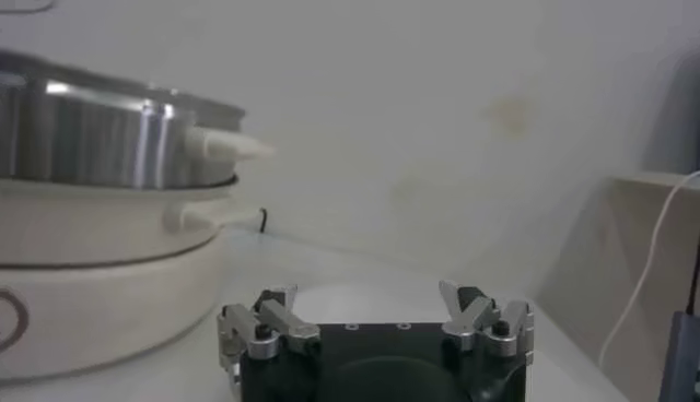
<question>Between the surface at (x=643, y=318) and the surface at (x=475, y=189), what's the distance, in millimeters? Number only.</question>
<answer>375</answer>
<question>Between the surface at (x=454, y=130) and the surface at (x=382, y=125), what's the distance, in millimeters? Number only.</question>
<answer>129</answer>
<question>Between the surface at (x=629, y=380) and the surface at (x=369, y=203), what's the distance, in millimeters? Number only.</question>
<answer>507</answer>
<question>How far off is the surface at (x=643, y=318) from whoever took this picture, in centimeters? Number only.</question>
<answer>63.3</answer>
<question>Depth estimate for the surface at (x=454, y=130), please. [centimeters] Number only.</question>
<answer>63.9</answer>
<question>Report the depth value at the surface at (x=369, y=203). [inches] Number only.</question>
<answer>26.3</answer>
